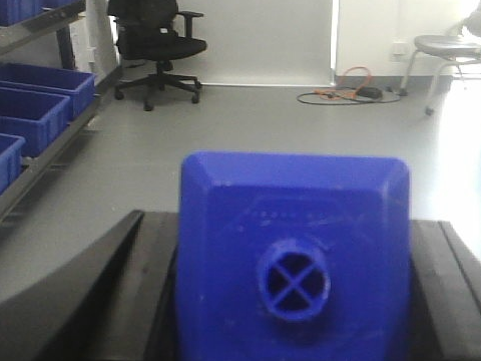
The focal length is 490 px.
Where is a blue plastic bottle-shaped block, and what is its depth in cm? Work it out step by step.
Pixel: (293, 267)
Edges: (177, 267), (409, 275)
Size in the image = sqrt((409 - 177)^2 + (275 - 267)^2) = 232 px
Real size: about 4.2 cm
Distance from the camera = focal length * real size / size in the image = 490 * 4.2 / 232 = 8.9 cm
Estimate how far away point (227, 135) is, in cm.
286.4
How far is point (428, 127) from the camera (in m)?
2.951
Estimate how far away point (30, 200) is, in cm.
218.5
